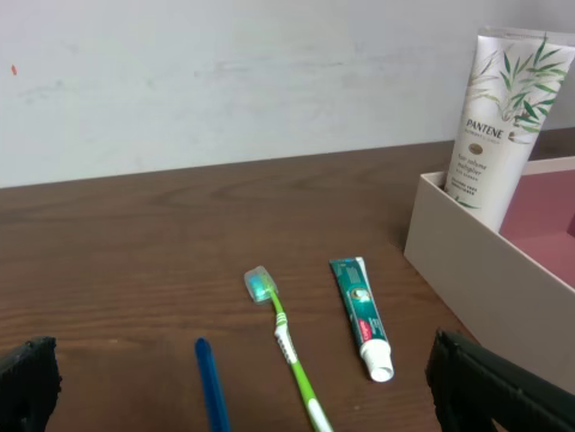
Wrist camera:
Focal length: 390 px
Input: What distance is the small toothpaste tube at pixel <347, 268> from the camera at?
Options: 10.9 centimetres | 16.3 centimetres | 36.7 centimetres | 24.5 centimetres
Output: 36.7 centimetres
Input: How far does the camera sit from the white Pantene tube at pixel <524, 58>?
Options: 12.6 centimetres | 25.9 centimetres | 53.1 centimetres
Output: 25.9 centimetres
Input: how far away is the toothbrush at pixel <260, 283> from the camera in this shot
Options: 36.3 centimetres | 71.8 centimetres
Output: 36.3 centimetres
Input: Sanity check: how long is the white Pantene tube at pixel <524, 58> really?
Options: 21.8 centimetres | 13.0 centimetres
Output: 13.0 centimetres
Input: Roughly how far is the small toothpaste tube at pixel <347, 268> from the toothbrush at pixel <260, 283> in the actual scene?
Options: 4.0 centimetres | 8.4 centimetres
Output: 8.4 centimetres
